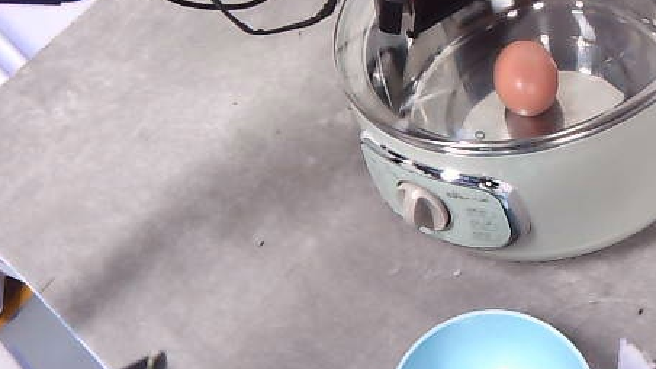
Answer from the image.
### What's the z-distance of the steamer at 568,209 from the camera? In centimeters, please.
38.1 cm.

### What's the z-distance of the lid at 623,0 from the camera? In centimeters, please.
45.2 cm.

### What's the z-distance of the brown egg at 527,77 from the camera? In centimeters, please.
43.4 cm.

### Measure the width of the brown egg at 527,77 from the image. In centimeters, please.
4.2 cm.

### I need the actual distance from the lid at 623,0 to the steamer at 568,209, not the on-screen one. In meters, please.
0.173 m.

